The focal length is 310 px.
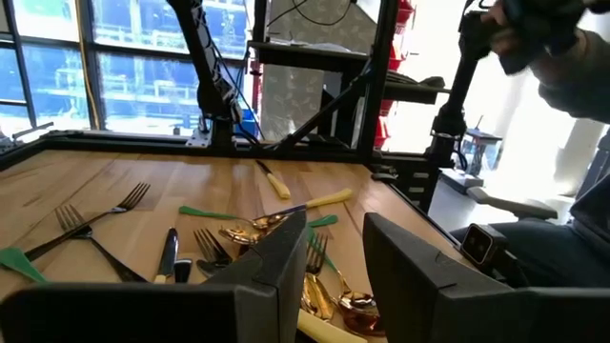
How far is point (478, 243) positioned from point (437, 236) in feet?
0.248

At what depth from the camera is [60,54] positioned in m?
2.595

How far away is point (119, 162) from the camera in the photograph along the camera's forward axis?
0.638 m

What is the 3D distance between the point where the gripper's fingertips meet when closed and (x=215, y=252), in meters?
0.324

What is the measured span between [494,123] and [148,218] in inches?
120.38

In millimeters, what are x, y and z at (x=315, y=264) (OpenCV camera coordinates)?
(10, 115, 395)

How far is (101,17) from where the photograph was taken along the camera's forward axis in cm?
258.4

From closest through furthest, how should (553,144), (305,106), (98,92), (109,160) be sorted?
(109,160) → (305,106) → (553,144) → (98,92)

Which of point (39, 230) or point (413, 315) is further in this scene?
point (39, 230)

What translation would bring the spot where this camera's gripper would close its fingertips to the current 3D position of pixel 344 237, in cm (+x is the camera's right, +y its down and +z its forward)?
(4.6, 7.6, 35.6)

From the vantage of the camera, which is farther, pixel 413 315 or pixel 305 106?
pixel 305 106

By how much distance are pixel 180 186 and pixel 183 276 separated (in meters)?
0.253

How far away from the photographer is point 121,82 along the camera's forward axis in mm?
2764

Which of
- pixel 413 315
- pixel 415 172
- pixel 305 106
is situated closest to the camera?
pixel 413 315

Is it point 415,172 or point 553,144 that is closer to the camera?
point 415,172

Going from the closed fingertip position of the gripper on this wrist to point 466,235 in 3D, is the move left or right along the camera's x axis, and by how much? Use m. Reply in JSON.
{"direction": "right", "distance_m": 0.224}

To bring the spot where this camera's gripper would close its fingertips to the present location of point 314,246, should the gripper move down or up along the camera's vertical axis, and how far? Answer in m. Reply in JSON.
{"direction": "down", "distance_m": 0.081}

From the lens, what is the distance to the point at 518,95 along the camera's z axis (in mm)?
2586

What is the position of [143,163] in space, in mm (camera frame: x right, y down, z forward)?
(-346, -24, 646)

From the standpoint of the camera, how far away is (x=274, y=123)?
1.505 m

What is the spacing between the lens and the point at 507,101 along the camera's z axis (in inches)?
105.06

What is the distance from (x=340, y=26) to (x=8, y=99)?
3078mm

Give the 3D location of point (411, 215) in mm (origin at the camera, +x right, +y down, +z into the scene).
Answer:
(187, 74, 554)

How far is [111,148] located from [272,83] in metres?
0.897

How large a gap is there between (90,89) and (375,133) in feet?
9.644

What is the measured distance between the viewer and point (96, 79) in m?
2.729

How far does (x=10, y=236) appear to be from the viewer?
378 millimetres
